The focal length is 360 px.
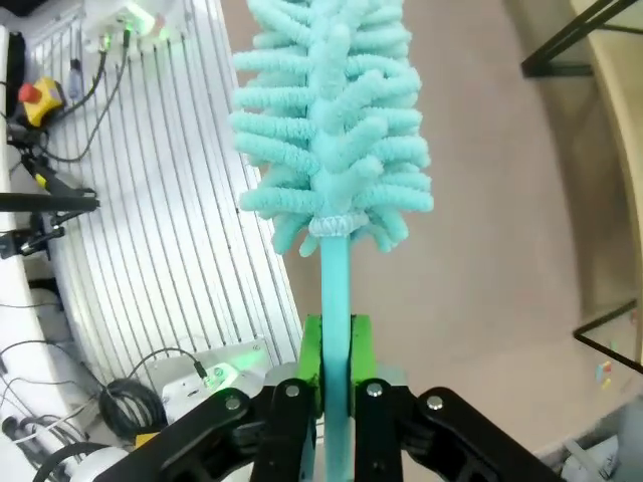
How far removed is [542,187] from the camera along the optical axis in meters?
0.440

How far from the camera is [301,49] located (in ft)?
0.367

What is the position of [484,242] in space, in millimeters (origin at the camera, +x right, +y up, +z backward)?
(216, 7, -450)

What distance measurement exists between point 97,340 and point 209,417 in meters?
0.711

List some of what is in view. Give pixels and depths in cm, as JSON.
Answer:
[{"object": "thin teal handle", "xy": [334, 282], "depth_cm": 11.6}]

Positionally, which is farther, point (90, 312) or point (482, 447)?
point (90, 312)

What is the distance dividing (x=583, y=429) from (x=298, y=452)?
669 mm

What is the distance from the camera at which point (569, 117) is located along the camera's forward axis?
1.404 ft

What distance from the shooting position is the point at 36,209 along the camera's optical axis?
1.185ft

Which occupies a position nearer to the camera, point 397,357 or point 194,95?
point 397,357

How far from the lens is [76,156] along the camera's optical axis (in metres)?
0.601

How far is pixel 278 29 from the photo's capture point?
11.1 centimetres

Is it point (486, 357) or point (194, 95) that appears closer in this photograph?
point (486, 357)

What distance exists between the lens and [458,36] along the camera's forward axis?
42.6 centimetres

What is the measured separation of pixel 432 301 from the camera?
1.508ft

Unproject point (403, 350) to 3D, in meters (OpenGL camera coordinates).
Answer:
(0.109, -0.139, -0.466)

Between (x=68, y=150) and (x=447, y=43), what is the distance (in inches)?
28.36

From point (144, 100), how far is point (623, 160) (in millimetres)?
751
